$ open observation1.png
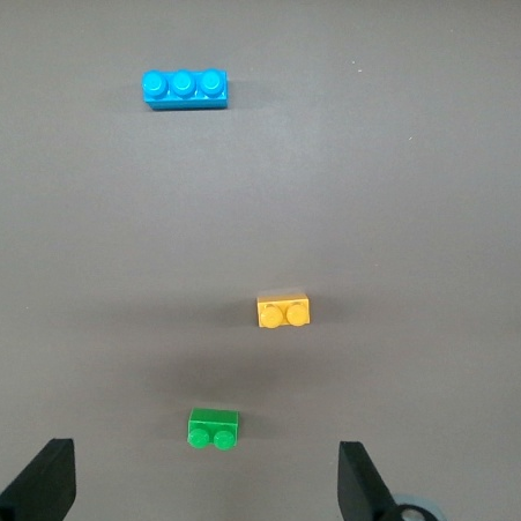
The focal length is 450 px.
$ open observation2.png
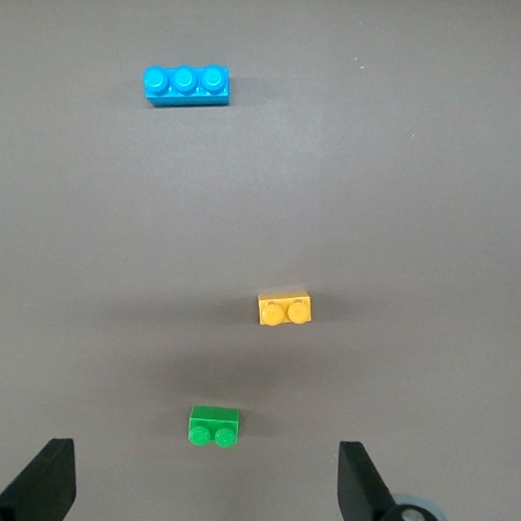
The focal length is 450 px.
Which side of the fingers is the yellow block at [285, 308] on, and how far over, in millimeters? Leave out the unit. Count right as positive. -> +67
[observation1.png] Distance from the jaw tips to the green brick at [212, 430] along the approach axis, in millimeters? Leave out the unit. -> 392
